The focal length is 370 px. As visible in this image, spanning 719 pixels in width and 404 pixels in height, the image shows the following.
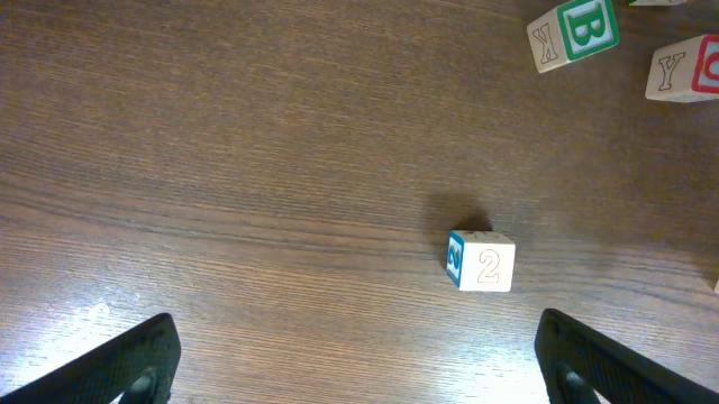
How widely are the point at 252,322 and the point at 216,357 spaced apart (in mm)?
35

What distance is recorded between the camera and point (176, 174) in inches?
8.79

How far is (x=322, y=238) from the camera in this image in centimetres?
23.4

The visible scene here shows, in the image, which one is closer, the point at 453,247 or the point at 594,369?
the point at 594,369

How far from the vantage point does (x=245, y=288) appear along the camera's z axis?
23.6 cm

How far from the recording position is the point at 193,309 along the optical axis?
0.236m

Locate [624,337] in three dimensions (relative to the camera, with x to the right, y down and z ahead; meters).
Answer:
(0.186, 0.094, 0.254)

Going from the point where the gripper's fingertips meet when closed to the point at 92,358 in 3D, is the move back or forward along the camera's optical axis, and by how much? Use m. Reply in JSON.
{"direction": "back", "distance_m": 0.026}

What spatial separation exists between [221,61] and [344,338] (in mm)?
191

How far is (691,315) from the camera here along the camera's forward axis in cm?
25.4

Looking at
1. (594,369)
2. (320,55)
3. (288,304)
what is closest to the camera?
(594,369)

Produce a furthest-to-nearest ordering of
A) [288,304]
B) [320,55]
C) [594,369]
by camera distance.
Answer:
[288,304], [320,55], [594,369]

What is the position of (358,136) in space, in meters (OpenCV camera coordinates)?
(-0.001, -0.041, 0.225)

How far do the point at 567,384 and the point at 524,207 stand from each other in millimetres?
169

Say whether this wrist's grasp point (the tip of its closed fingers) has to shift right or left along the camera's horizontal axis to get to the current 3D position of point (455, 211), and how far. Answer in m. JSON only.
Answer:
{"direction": "right", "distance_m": 0.062}

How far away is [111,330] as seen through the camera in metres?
0.236

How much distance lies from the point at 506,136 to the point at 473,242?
0.242 feet

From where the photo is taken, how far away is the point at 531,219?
0.238 meters

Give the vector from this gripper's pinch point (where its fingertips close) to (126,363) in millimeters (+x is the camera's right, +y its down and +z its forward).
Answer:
(-47, -1, -21)

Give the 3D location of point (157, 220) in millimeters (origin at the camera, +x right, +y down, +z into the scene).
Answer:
(-127, 11, 227)

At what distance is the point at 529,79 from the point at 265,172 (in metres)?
0.174

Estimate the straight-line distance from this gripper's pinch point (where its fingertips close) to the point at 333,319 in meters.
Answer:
0.154

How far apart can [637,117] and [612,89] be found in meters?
0.025

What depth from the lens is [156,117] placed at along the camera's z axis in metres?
0.218

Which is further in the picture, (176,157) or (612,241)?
(612,241)

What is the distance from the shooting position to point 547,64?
0.212 metres
